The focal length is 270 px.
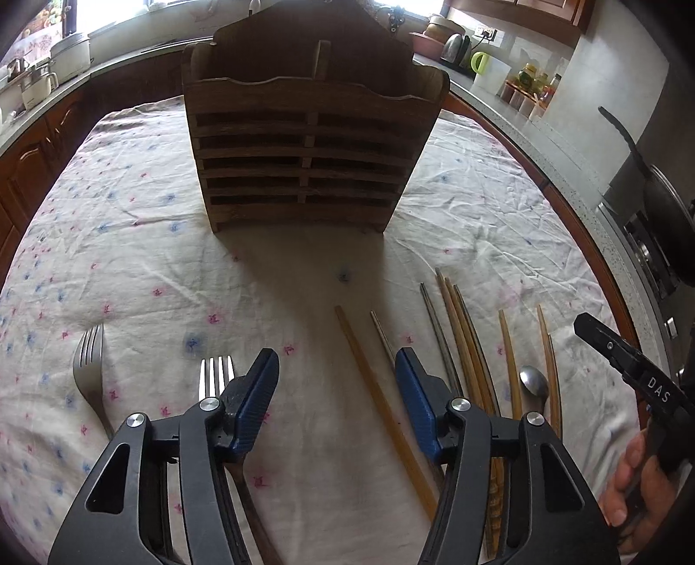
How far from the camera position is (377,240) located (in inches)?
8.45

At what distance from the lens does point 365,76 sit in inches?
5.90

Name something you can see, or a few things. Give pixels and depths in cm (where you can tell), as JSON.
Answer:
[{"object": "wooden chopstick", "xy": [375, 392], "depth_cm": 14.9}, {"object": "long handle", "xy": [627, 138]}, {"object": "slatted wooden utensil holder", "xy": [304, 144], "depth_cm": 14.3}, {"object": "spoon", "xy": [533, 383], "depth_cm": 16.3}]

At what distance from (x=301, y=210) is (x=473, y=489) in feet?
0.621

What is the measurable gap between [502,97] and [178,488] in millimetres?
1315

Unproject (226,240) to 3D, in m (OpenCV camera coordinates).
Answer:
(-0.081, -0.034, 0.189)

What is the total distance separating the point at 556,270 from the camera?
252mm

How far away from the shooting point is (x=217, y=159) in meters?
0.142

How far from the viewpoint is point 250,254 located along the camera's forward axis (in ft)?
0.608

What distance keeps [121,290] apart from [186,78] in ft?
0.483

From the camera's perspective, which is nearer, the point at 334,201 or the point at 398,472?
the point at 398,472

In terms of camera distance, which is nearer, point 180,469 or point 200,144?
point 180,469

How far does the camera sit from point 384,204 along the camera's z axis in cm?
19.7

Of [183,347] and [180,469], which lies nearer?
[180,469]

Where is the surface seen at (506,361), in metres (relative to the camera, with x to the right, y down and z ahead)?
(0.137, 0.061, 0.175)

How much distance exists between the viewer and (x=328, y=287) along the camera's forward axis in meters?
0.183

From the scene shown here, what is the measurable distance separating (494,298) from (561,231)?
25.9 centimetres

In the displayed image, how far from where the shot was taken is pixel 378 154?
15.6 cm
